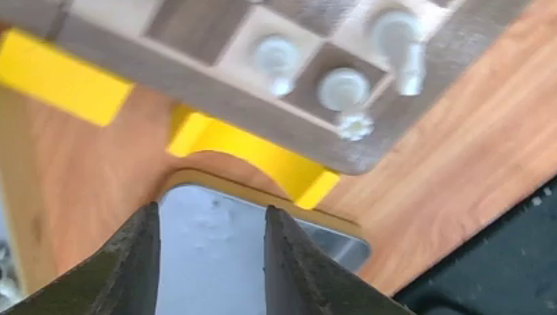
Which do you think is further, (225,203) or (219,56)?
(225,203)

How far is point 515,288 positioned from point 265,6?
0.849ft

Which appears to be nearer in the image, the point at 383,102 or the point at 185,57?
the point at 185,57

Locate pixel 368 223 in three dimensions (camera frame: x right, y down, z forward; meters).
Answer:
(0.048, 0.036, 0.324)

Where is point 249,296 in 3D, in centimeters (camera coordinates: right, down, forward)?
(-1.8, 8.4, 35.3)

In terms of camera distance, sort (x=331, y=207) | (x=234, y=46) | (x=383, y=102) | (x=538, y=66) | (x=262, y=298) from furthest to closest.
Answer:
1. (x=262, y=298)
2. (x=331, y=207)
3. (x=538, y=66)
4. (x=383, y=102)
5. (x=234, y=46)

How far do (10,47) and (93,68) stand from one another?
3.1cm

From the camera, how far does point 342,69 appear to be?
0.739 feet

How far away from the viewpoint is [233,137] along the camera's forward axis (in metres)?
0.26

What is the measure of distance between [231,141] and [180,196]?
4.9cm

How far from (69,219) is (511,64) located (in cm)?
22.7

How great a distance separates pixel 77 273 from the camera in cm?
9.5

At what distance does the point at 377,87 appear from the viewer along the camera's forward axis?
23.4cm

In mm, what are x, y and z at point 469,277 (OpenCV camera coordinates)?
(112, 71, 362)

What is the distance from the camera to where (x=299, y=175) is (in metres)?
0.27

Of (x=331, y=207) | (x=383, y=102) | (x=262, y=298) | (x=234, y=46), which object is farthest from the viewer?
(x=262, y=298)

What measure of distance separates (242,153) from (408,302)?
17.3 centimetres

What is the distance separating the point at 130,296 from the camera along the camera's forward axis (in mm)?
91

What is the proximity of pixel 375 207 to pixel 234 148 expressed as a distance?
0.09m

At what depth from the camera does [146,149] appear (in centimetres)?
27.5

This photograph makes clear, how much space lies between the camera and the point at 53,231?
0.31 m

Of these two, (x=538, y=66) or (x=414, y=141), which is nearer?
(x=538, y=66)

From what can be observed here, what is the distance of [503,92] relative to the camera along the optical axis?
274 millimetres
